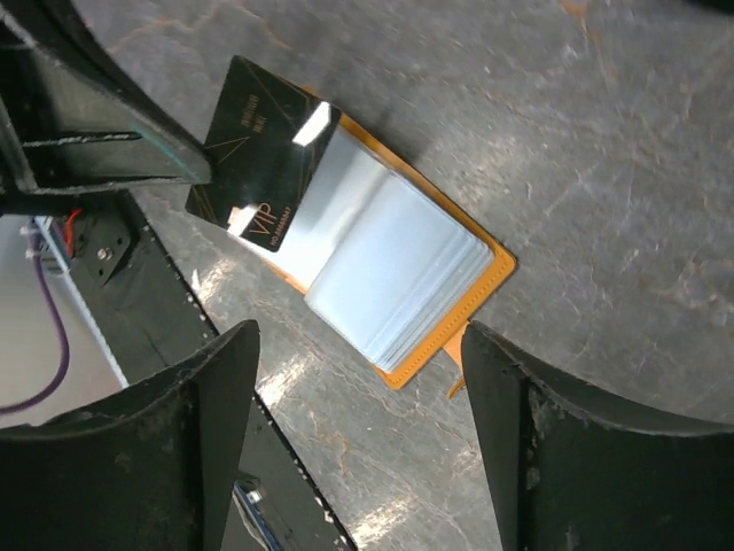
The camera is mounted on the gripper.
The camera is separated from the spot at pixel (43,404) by 47.3cm.
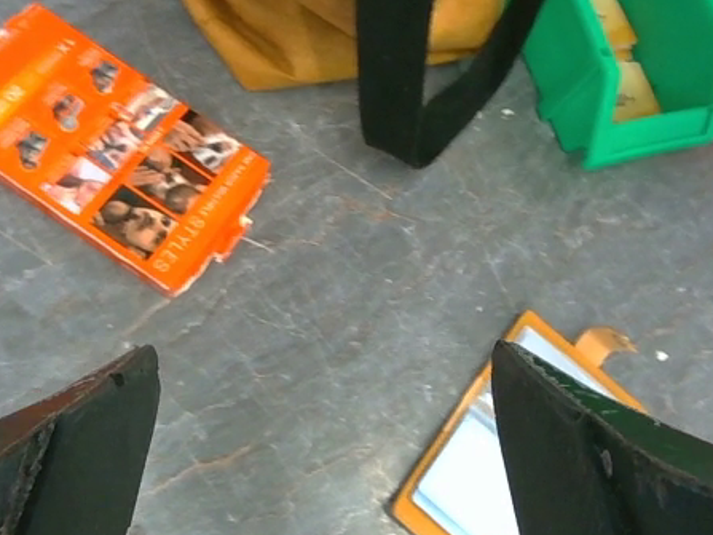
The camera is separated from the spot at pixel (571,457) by 10.0cm.
